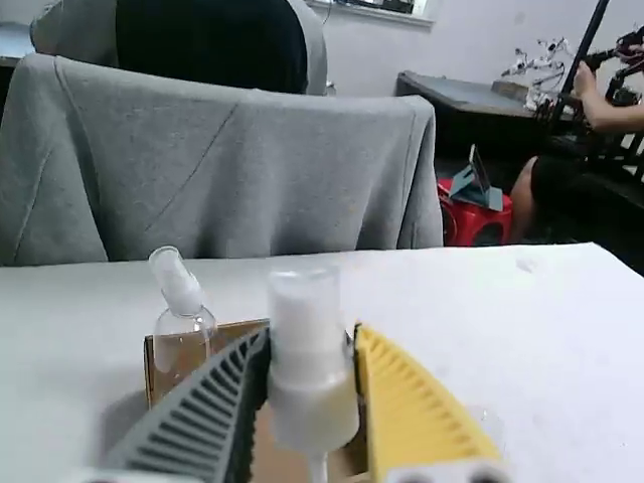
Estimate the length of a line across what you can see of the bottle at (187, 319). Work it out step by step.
True size ≈ 3.9 cm
Endpoints: (156, 321), (214, 319)
Size in pixels = sqrt((214 - 156)^2 + (321 - 319)^2) = 58 px
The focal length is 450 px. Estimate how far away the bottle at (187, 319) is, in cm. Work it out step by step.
Depth = focal length * true size / size in pixels = 450 * 3.9 / 58 = 30.3 cm
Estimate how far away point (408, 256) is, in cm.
61.3
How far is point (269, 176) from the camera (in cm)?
51.7
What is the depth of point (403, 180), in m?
0.59
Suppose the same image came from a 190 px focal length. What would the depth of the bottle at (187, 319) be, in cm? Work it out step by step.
Depth = focal length * true size / size in pixels = 190 * 3.9 / 58 = 12.8 cm
